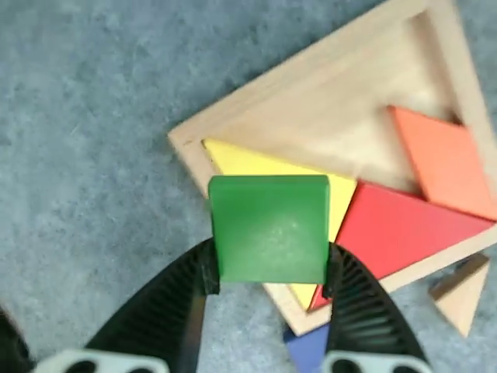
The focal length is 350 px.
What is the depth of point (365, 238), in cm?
16.2
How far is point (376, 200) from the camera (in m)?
0.156
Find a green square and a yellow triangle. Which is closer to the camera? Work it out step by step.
Green square: pixel (269, 227), depth ~ 10.6 cm
Yellow triangle: pixel (241, 163), depth ~ 14.9 cm
Depths: 10.6 < 14.9
Closer to the camera: green square
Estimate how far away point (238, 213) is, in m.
0.105
